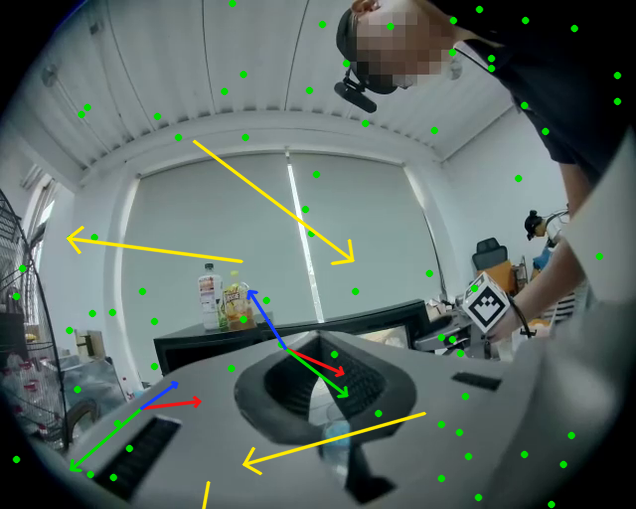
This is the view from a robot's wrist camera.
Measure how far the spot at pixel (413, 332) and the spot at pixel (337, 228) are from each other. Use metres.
1.18
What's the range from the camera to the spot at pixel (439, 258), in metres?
1.67
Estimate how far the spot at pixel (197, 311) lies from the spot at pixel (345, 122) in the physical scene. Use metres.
2.41
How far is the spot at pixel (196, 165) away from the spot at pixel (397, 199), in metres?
2.32
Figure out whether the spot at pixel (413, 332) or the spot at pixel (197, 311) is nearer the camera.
spot at pixel (413, 332)
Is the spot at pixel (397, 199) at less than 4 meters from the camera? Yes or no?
Yes
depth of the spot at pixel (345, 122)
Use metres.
1.40
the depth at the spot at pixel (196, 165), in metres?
1.17
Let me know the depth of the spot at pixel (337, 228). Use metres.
1.37
